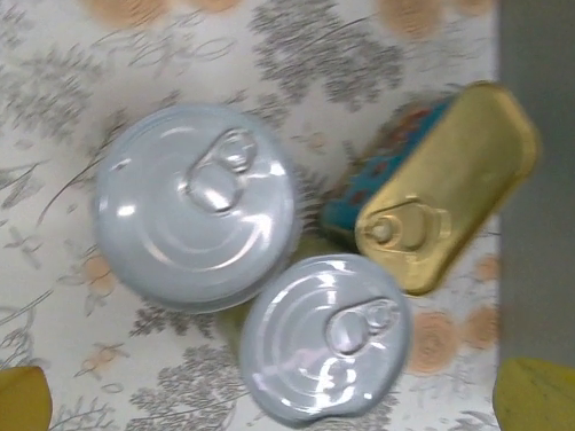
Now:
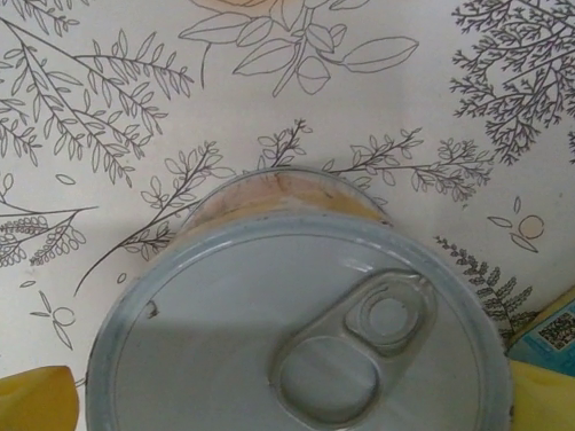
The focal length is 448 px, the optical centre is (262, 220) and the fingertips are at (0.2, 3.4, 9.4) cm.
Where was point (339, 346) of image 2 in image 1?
[216, 170]
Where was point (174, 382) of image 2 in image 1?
[138, 199]
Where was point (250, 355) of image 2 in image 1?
[174, 179]
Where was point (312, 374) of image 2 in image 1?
[206, 186]
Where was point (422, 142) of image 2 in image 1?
[247, 97]
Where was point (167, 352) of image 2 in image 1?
[132, 183]
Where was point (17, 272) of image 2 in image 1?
out of view
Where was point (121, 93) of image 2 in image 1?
[58, 83]
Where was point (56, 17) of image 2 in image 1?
[8, 39]
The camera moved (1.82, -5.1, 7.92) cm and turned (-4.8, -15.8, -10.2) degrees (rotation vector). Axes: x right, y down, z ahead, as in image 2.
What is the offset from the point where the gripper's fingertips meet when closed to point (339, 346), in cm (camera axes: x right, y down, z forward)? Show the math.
Same point in image 1: (216, 170)
Lens distortion: small
With the camera's turn undone = (216, 170) rotated by (4.8, 15.8, 10.2) degrees = (353, 134)
Disparity in y = 134 - 346 = -212 px
Pixels from centre = 134 - 220 = -86 px
Depth = (focal length * move down - pixels from centre * move ahead) / disparity = (448 * (-5.1) - (-86) * 7.92) / (-212) = (-2284.8 - (-681.12)) / (-212) = -1603.68 / (-212) = 7.6 cm
Right of the camera = (x - centre x) * depth / focal length = (339 - 262) * 7.6 / 448 = 1.3 cm
Down from the camera = (y - centre y) * depth / focal length = (346 - 220) * 7.6 / 448 = 2.1 cm
Offset = (right, down, depth) - fingertips = (1.3, 2.1, 7.6) - (0.2, 3.4, 9.4) = (1.1, -1.3, -1.8) cm
Would closing now pinch that exact spot? no
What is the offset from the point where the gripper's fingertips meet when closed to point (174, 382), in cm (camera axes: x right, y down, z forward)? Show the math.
Same point in image 1: (138, 199)
Lens distortion: small
With the camera's turn undone = (138, 199) rotated by (4.8, 15.8, 10.2) degrees = (272, 152)
Disparity in y = 152 - 382 = -230 px
Pixels from centre = 152 - 220 = -68 px
Depth = (focal length * move down - pixels from centre * move ahead) / disparity = (448 * (-5.1) - (-68) * 7.92) / (-230) = (-2284.8 - (-538.56)) / (-230) = -1746.24 / (-230) = 7.6 cm
Right of the camera = (x - centre x) * depth / focal length = (174 - 262) * 7.6 / 448 = -1.5 cm
Down from the camera = (y - centre y) * depth / focal length = (382 - 220) * 7.6 / 448 = 2.7 cm
Offset = (right, down, depth) - fingertips = (-1.5, 2.7, 7.6) - (0.2, 3.4, 9.4) = (-1.7, -0.7, -1.8) cm
Would closing now pinch that exact spot? maybe
